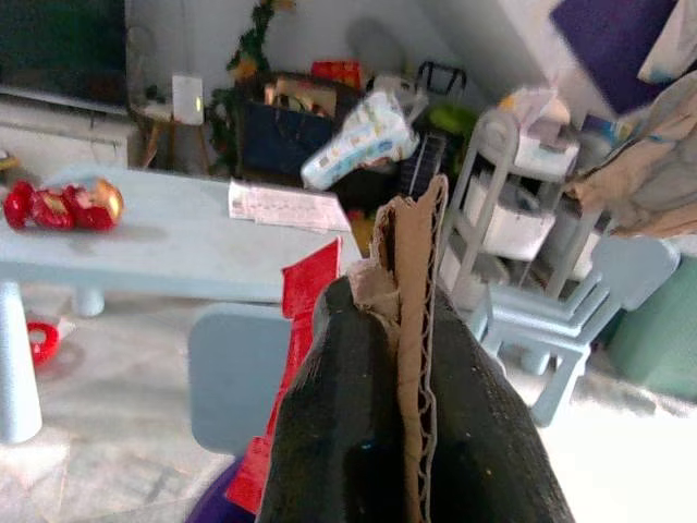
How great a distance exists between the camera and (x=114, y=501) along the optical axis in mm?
883

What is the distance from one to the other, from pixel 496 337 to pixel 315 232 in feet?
1.99

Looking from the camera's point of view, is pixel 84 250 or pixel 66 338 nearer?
pixel 84 250

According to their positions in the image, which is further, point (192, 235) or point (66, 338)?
point (66, 338)

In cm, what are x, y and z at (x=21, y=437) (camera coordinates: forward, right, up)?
(93.3, -69.9, -38.0)

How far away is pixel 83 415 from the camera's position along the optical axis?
101.7 centimetres

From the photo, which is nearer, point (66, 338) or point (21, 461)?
point (21, 461)

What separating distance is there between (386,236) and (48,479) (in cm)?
111.2

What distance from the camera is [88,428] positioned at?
99.5 cm

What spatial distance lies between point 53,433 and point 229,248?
571 millimetres

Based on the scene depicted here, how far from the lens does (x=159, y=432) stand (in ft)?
3.37

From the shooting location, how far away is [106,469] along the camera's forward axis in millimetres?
931

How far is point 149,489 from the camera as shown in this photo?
914mm

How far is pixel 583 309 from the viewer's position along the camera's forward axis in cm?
132.8

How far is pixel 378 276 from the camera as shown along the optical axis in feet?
0.27

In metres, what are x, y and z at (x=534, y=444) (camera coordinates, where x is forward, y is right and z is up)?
(0.062, 0.026, -0.026)

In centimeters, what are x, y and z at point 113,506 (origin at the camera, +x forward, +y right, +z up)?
(87.5, -47.4, -49.4)

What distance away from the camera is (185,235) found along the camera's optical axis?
3.060ft

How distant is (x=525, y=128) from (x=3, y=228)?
1348 millimetres

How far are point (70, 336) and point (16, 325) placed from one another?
1.375 ft

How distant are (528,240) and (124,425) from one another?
4.215 ft
